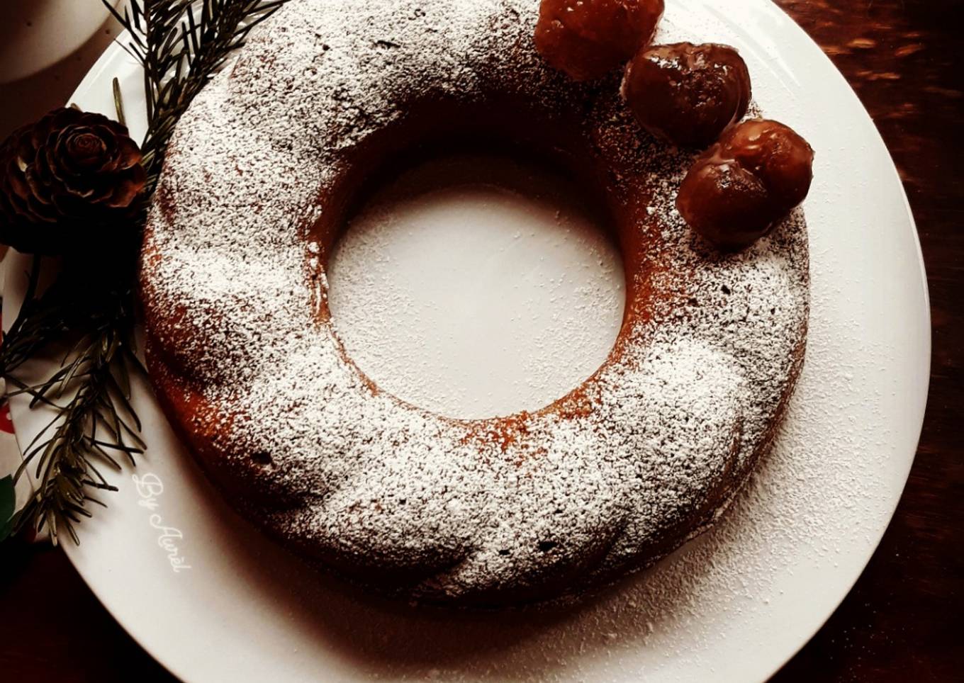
What is the depth value of the spot at 960,18 (millimetres)?
Answer:
Approximately 497 millimeters.
Distance of the cake hole at 478,286 from the lens (millimetres)?
Answer:
Approximately 455 millimeters.
Checking: how far is the spot at 361,111 from my camera right now (millimetres)?
Answer:
Approximately 439 millimeters.
Please estimate how far the cake hole at 478,286 lies from the spot at 613,395. Report lengths in millimetres.
Answer:
Approximately 68 millimeters.
What's the distance to the spot at 874,153 from the camera position (millimetres)?
Answer:
Approximately 460 millimeters.
How far off is the spot at 960,18 from the spot at 361,111 (millimetres)?
Answer:
Approximately 227 millimeters.
What's the depth to the spot at 613,395 (millimetres)?
Answer:
Approximately 414 millimeters.
